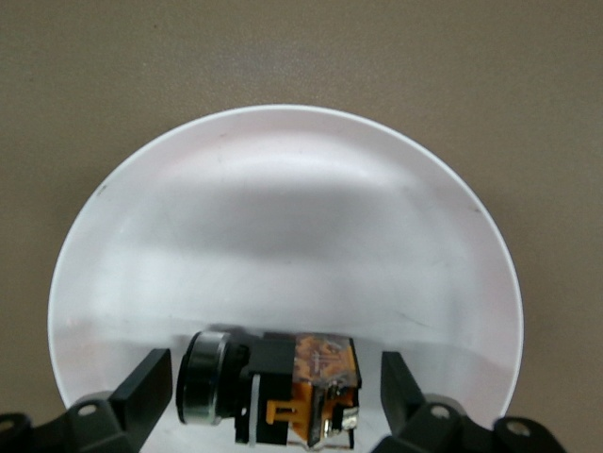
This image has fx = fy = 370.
What's the camera's distance to pixel (150, 220)? -> 14.6 cm.
How far does pixel (429, 293) lie from the point of view of this shot? -> 15.2 cm.
In this picture, how far from the camera is pixel (66, 159)? -> 14.8 cm.
what is distance of pixel (119, 260) to the camera -> 14.7 cm.
Q: distance between pixel (205, 365) and pixel (119, 260)? -> 5.7 cm.
Between pixel (496, 286) and pixel (554, 25), what's the distance? -> 10.3 cm.
